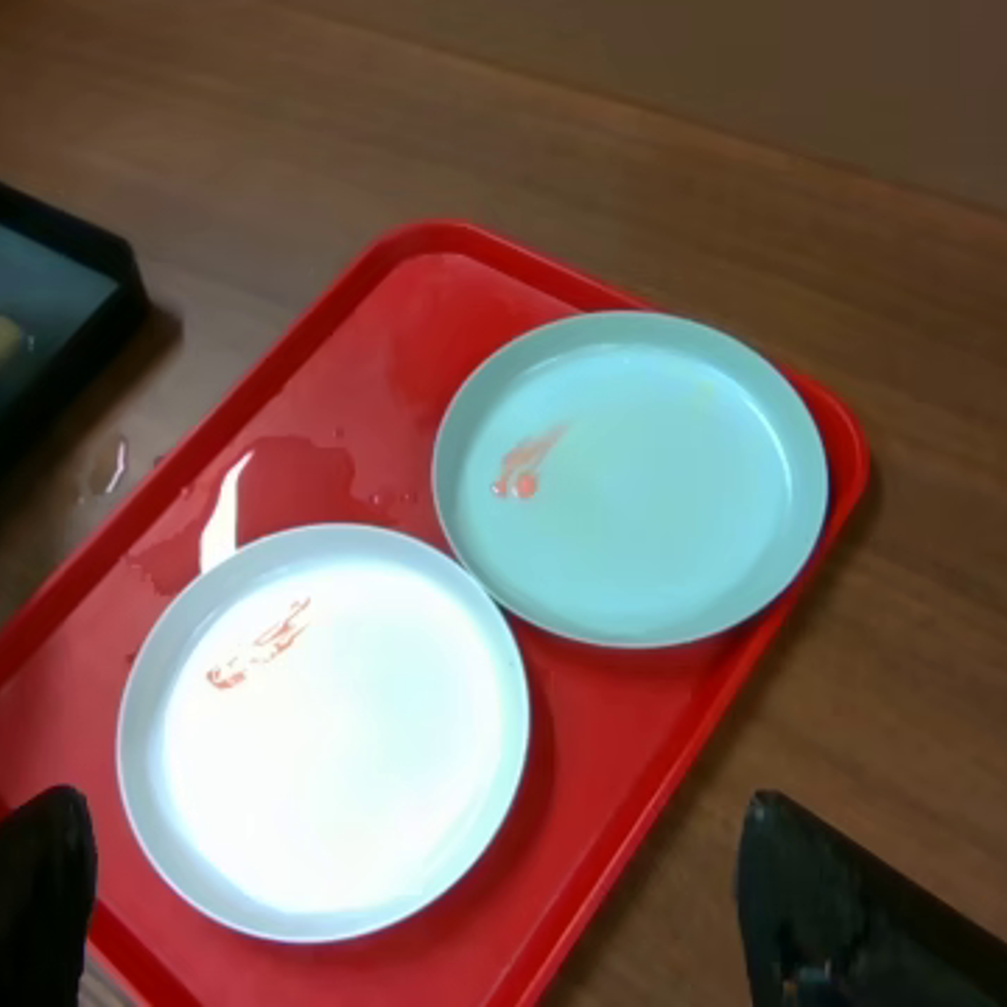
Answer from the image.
Operator: To keep a napkin apart from the red tray near (331, 409), which side of the photo, left or right, should it be placed on?
Robot: Right
Operator: Would the white plate near (325, 689) be cut away before the middle if you cropped the photo bit by bit from its left side?
Robot: Yes
Operator: Tapping the white plate near (325, 689) on its left edge sends it which way, toward the centre or away from the centre of the image?
Robot: Toward the centre
